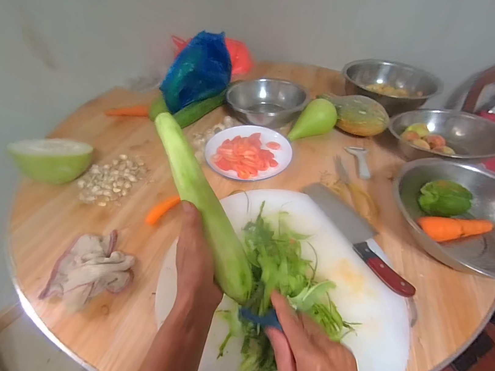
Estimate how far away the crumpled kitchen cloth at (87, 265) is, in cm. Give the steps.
Opposite edges: (38, 296), (117, 241)
Actual size ≈ 18.1 cm
Size in the image = √((117 - 38)² + (296 - 241)²) = 96 px
Focal length ≈ 230 px
Depth = focal length × actual size / size in the image = 230 × 18.1 / 96 = 43.4 cm
